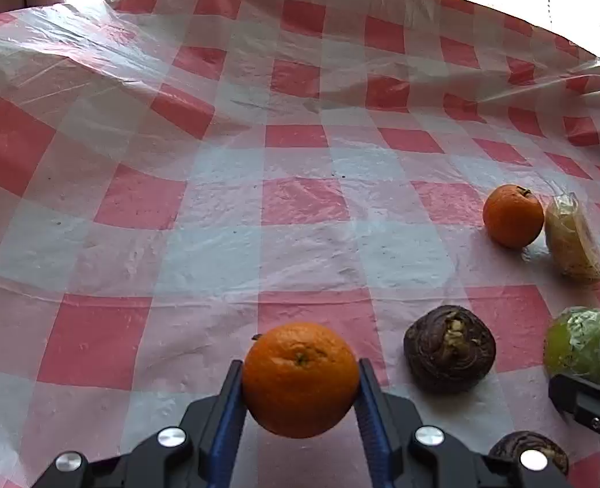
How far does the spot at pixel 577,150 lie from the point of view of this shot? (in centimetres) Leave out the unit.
40

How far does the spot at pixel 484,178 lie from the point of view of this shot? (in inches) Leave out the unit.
11

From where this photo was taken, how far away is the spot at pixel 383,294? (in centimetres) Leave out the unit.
18

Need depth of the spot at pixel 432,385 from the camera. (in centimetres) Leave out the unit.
13

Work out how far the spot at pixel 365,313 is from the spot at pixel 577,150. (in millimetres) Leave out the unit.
490

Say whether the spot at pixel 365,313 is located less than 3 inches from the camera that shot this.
nope

